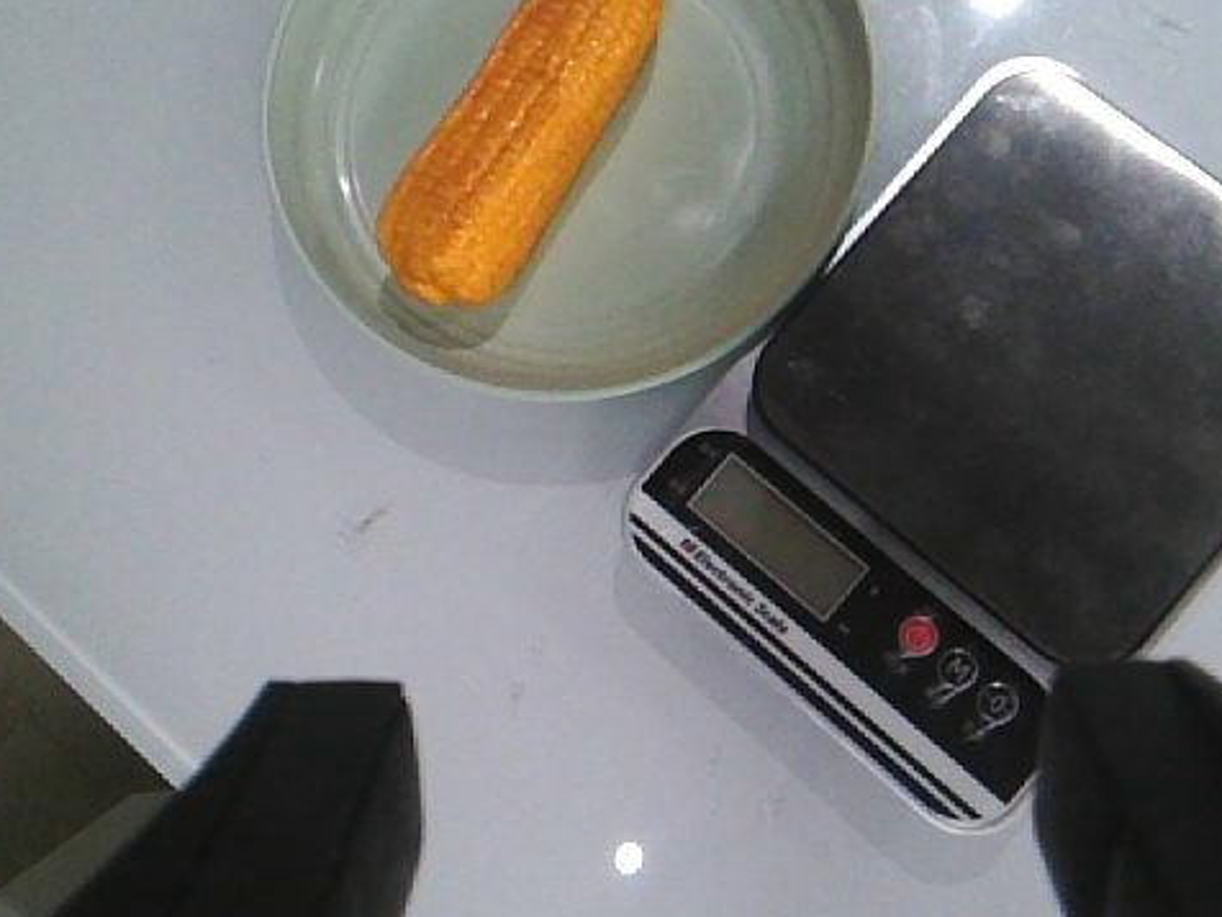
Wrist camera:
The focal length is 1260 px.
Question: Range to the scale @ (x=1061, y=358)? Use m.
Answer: 0.367 m

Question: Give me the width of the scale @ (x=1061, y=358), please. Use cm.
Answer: 13.7 cm

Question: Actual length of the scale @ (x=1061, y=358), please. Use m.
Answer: 0.193 m

